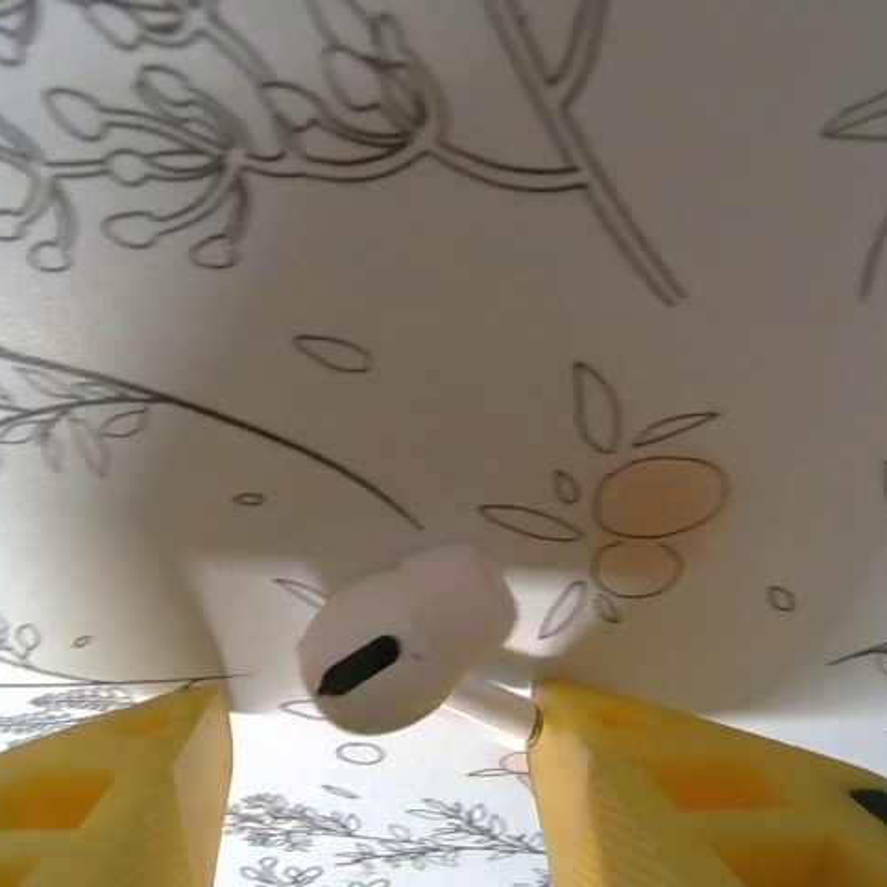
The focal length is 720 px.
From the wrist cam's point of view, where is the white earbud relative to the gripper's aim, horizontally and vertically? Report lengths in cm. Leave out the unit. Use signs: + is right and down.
(0, -2)
